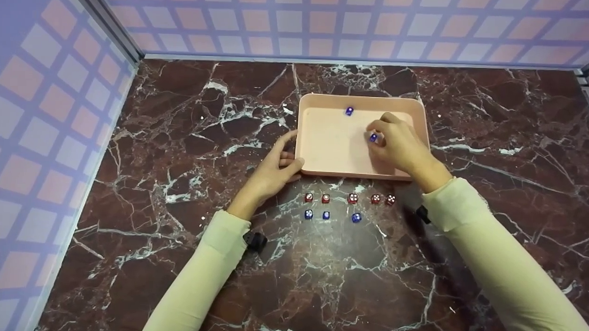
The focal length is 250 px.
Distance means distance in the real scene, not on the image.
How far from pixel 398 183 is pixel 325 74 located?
0.323m

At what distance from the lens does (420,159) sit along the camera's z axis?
412 mm

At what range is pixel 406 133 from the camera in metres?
0.442

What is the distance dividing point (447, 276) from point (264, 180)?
372 millimetres

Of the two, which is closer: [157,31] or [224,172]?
[224,172]

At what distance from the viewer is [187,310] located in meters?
0.337

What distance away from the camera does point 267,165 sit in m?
0.434

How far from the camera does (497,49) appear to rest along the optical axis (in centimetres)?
61.5

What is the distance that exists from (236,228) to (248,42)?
492mm

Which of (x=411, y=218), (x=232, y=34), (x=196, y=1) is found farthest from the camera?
(x=232, y=34)

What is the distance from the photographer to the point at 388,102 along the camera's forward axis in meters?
0.574

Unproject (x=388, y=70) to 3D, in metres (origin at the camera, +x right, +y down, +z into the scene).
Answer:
(0.240, -0.241, 0.626)

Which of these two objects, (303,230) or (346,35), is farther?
(346,35)

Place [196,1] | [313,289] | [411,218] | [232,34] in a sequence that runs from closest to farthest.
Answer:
1. [313,289]
2. [411,218]
3. [196,1]
4. [232,34]

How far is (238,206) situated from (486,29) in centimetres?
67.9

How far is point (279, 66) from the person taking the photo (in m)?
0.645

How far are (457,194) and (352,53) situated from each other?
45.1cm

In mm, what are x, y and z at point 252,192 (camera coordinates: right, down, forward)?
(-67, 44, 400)

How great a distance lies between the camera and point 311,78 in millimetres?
624

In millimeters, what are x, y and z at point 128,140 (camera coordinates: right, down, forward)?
(-376, -56, 562)

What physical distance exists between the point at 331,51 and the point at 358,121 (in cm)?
22.4

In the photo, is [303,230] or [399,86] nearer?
[303,230]

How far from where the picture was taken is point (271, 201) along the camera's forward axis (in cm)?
49.9
